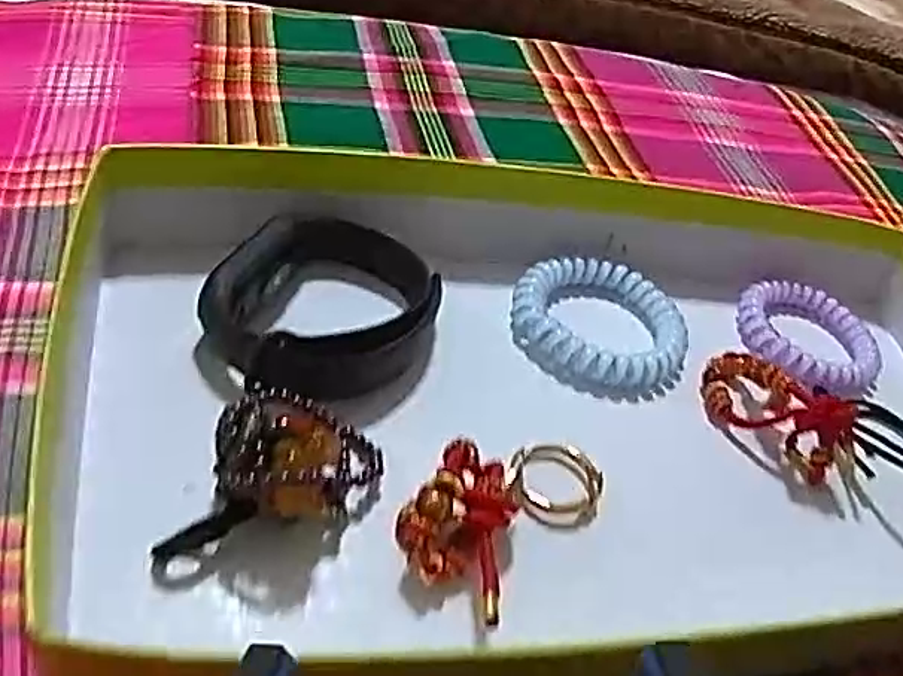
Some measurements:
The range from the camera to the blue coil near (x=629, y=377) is 9.8 inches.
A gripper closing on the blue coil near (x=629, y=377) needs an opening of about 2.1 inches.
